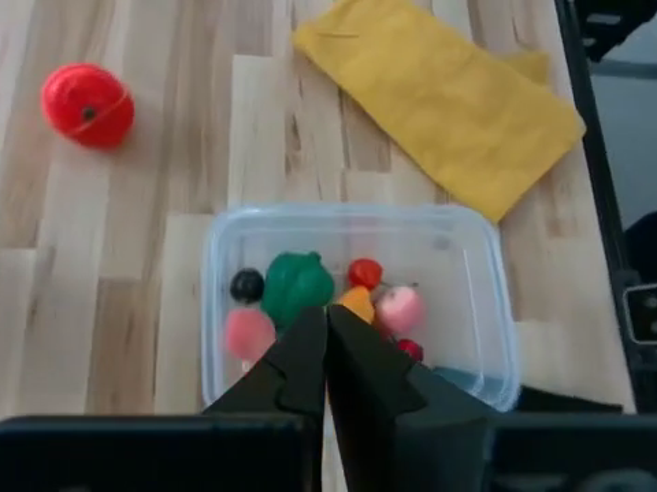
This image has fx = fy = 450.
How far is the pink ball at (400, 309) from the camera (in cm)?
29.7
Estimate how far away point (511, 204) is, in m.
0.360
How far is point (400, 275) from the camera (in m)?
0.340
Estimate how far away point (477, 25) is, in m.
0.419
